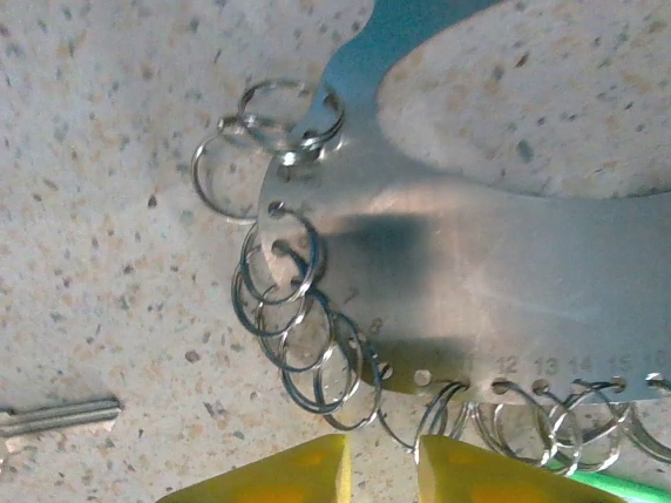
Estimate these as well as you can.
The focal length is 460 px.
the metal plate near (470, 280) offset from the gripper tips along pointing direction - 37 millimetres.
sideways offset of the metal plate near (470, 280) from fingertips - Right by 22 millimetres.
